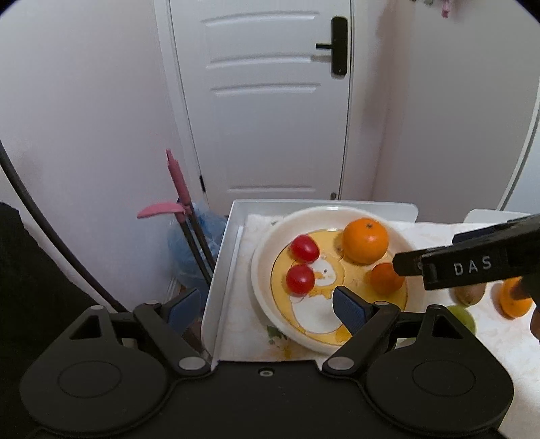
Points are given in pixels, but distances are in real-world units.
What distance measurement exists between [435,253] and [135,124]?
95.8 cm

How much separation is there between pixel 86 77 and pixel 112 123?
7.51 inches

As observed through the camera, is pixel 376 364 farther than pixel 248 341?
No

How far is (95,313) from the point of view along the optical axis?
7.9 cm

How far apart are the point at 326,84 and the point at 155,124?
746mm

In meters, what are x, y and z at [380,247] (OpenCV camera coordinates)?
(0.131, 0.015, 0.269)

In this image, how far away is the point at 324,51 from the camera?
0.825m

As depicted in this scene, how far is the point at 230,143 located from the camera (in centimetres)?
117.3

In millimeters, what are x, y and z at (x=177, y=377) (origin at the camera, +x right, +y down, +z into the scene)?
(-24, 38, 56)

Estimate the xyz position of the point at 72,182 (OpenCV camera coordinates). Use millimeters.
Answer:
(-504, -135, 500)

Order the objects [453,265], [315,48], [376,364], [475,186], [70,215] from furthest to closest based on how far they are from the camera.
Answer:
[315,48] → [70,215] → [475,186] → [453,265] → [376,364]

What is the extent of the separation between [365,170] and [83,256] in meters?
1.284

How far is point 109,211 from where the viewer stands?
67.7 centimetres

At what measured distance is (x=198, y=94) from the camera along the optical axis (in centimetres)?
99.6

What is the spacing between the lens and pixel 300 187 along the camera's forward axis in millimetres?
1339

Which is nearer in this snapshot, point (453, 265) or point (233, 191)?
point (453, 265)

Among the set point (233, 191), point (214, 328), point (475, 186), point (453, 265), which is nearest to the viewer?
point (453, 265)

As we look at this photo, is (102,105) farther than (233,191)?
No

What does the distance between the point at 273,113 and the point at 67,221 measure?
93.2 cm

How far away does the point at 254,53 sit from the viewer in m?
0.858

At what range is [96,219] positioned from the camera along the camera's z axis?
0.613m

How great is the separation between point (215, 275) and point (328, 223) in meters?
0.164

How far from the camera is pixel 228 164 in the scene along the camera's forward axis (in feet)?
4.134
